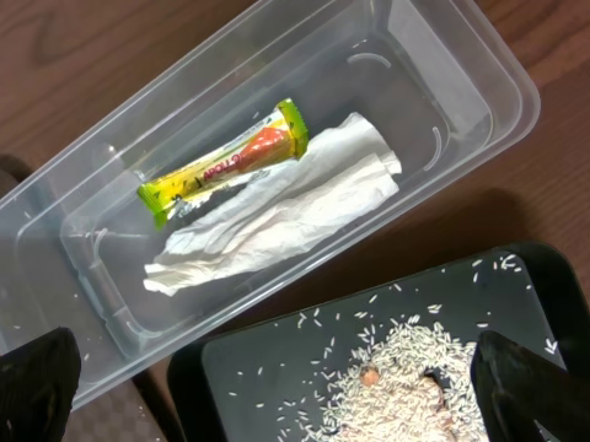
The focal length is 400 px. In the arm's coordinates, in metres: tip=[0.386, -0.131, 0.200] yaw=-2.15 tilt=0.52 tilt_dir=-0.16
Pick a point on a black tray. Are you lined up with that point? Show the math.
Black tray: pixel (526, 301)
Spot straight below the gripper: (333, 277)
Offset right in the image ≈ 0.130 m
Offset up in the image ≈ -0.012 m
Image right, in the arm's axes = (cos(yaw), sin(yaw)) = (cos(-2.15), sin(-2.15)) = (-0.547, -0.837)
Image up, in the arm's axes = (-sin(yaw), cos(yaw)) = (0.837, -0.547)
Move = offset right × image right + offset up × image up = 0.130 × (-0.547, -0.837) + (-0.012) × (0.837, -0.547) = (-0.081, -0.102) m
New position = tip + move = (0.386, -0.131) + (-0.081, -0.102) = (0.305, -0.233) m
Length of the move = √((-0.081)² + (-0.102)²) = 0.130 m
Lined up (within 0.02 m)? 0.130 ≥ 0.02, so no
